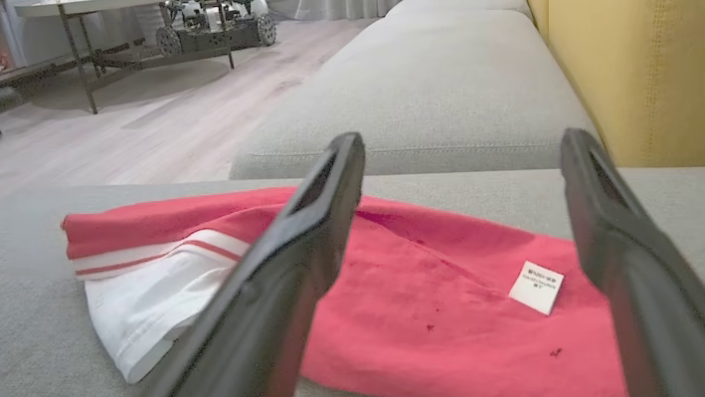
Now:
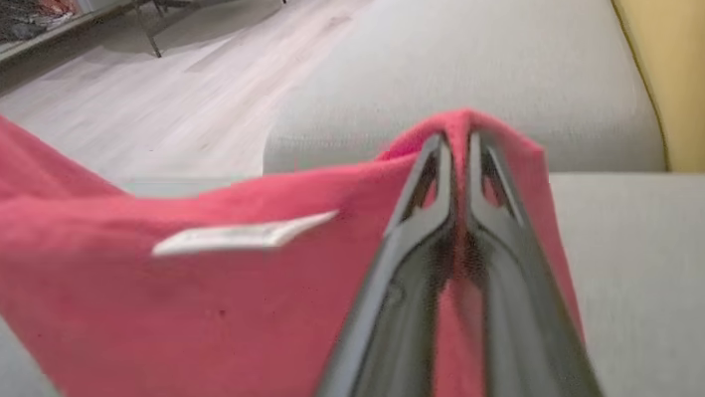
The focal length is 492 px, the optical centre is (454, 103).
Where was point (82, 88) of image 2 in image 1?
[6, 141]
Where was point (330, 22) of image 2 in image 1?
[280, 86]
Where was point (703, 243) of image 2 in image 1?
[652, 200]
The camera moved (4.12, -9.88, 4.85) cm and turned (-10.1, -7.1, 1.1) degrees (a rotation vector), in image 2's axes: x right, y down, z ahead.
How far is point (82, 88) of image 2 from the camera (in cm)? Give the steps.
Same point in image 1: (6, 141)
Lens distortion: too large to triangulate
Depth by eye ≈ 191.8 cm
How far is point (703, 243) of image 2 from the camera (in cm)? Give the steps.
Same point in image 1: (652, 200)
Lens distortion: small
Corrected for the turn = (652, 200) rotated by (10.1, 7.1, -1.1) degrees = (724, 111)
Shift in y = 111 - 243 = -132 px
Pixels from centre = 111 - 103 = 8 px
Depth = (focal length * move down - pixels from centre * move ahead) / shift = (492 * (-9.88) - 8 * 4.85) / (-132) = (-4860.96 - 38.8) / (-132) = -4899.76 / (-132) = 37.1 cm
